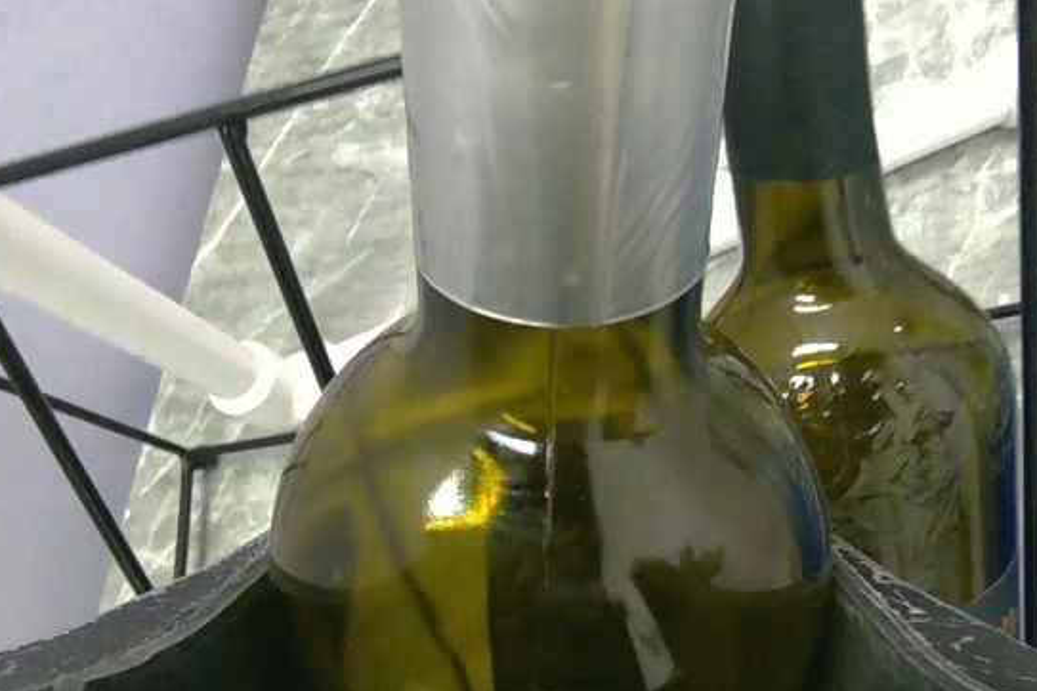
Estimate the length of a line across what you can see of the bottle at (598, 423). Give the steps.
Physical size ≈ 5.8 cm
Edges: (306, 423), (789, 423)
Size in pixels = 789 - 306 = 483 px
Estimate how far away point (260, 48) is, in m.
0.480
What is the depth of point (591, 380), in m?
0.080
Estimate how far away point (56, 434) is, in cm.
22.4
